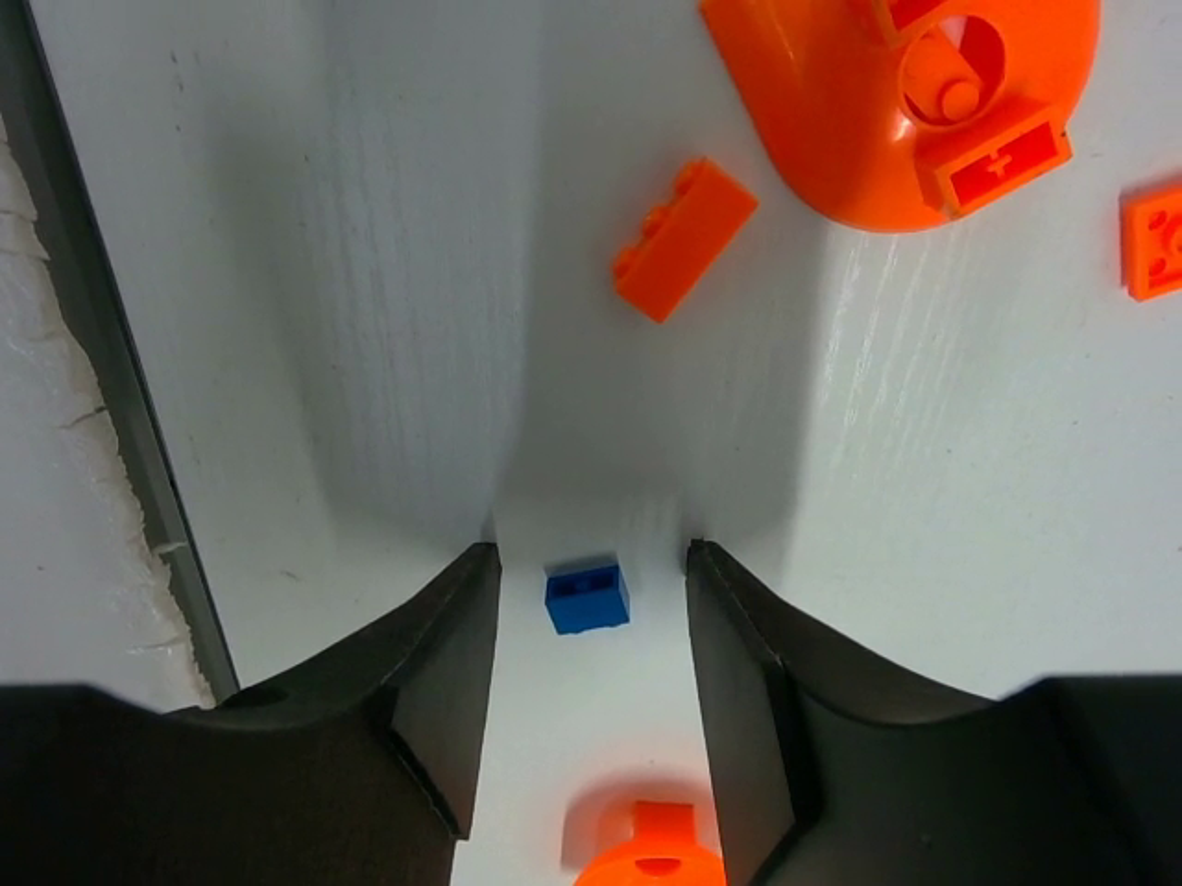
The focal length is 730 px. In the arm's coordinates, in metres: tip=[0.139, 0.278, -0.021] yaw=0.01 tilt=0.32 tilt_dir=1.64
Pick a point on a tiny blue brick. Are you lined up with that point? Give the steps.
Tiny blue brick: pixel (584, 600)
Spot straight below the gripper: (590, 553)
Offset right in the image ≈ -0.001 m
Offset up in the image ≈ -0.007 m
Image right, in the arm's axes = (cos(yaw), sin(yaw)) = (cos(0.01), sin(0.01)) = (1.000, 0.010)
Image up, in the arm's axes = (-sin(yaw), cos(yaw)) = (-0.010, 1.000)
Move = offset right · image right + offset up · image up = -0.001 · (1.000, 0.010) + (-0.007) · (-0.010, 1.000) = (-0.001, -0.007) m
New position = tip + move = (0.139, 0.278) + (-0.001, -0.007) = (0.138, 0.271) m
Distance to move = √((-0.001)² + (-0.007)²) = 0.007 m
Lined up (within 0.02 m)? 0.007 < 0.02, so yes
